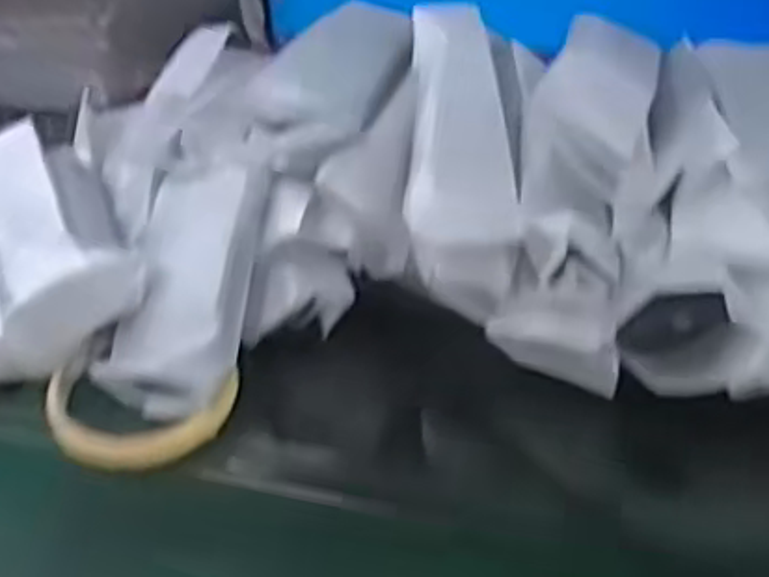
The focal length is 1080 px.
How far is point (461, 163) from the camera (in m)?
0.497
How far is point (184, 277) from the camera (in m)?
0.508
